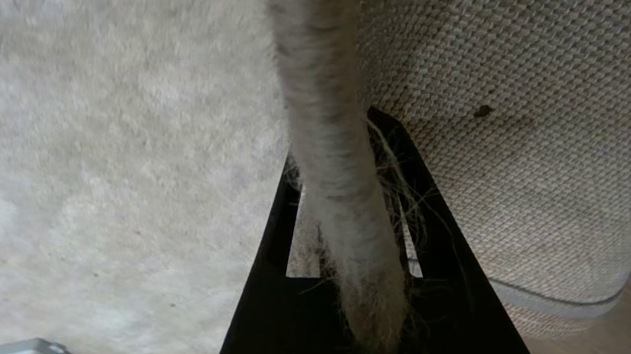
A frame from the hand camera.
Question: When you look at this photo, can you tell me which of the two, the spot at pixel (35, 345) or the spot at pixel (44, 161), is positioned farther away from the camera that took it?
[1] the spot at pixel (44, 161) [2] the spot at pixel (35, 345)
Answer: 2

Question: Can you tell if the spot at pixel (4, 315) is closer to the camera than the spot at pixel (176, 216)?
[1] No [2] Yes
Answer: 1

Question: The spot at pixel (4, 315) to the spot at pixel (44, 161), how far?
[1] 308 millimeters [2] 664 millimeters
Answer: 1

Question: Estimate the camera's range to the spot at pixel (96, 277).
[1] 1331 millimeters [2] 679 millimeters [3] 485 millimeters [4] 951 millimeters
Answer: 3

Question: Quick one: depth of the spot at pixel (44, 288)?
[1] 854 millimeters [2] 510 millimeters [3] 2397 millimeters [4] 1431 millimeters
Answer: 2

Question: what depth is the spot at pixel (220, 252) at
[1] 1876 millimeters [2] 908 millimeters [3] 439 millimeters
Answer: 3

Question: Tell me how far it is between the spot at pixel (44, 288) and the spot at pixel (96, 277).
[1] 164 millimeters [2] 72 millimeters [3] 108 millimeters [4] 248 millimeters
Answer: 2

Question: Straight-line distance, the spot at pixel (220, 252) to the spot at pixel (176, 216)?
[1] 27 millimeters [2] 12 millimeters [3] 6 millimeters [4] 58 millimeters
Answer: 4

